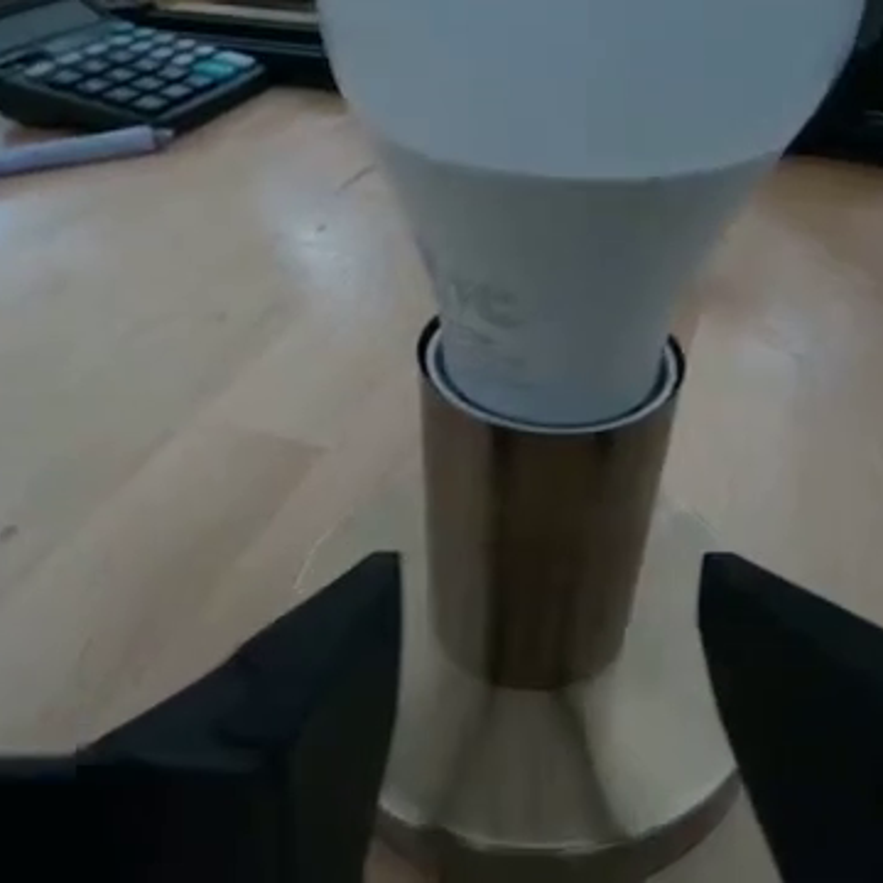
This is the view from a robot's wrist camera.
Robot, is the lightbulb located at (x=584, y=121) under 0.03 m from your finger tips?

No.

